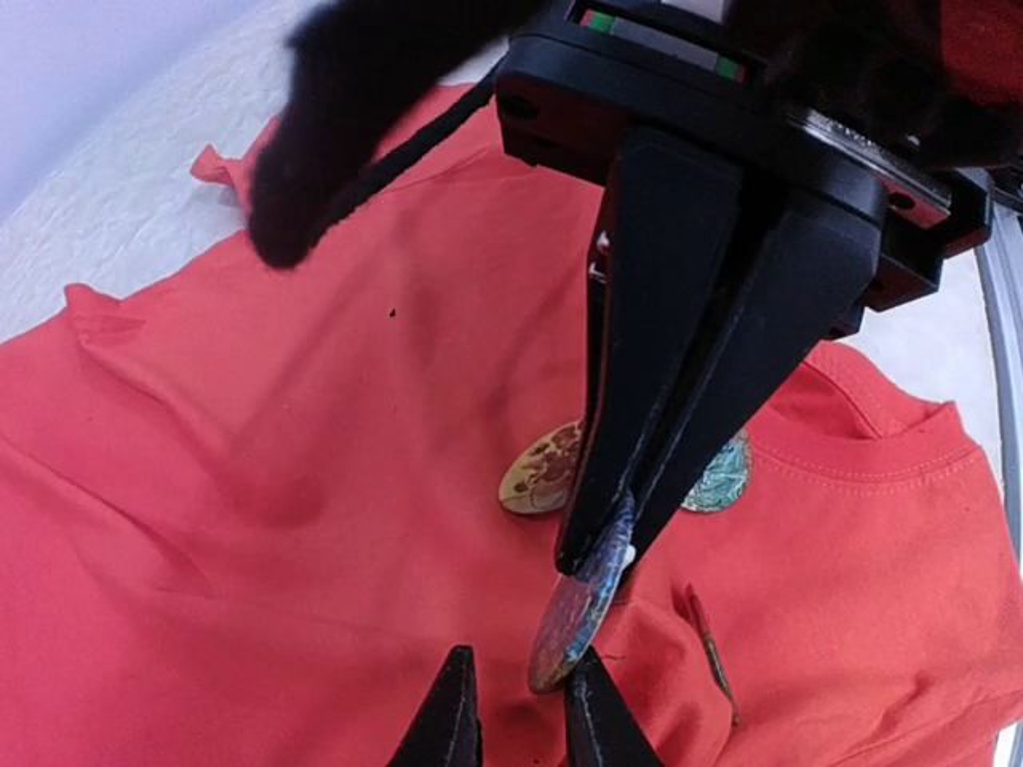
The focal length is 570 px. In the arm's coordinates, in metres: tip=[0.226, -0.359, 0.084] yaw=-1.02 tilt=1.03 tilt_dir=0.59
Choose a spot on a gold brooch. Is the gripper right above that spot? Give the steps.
Gold brooch: pixel (541, 472)
Where the gripper would land: (537, 682)
Gap right in the image ≈ 0.003 m
Gap up in the image ≈ 0.068 m
Image right, in the arm's axes = (cos(yaw), sin(yaw)) = (cos(-1.02), sin(-1.02)) = (0.523, -0.852)
Image up, in the arm's axes = (-sin(yaw), cos(yaw)) = (0.852, 0.523)
Move = gap right * image right + gap up * image up = 0.003 * (0.523, -0.852) + 0.068 * (0.852, 0.523) = (0.060, 0.033) m
Goal = tip + move = (0.226, -0.359) + (0.060, 0.033) = (0.286, -0.326) m
Length of the move = sqrt(0.060^2 + 0.033^2) = 0.068 m
Lined up (within 0.02 m)? 0.068 >= 0.02, so no
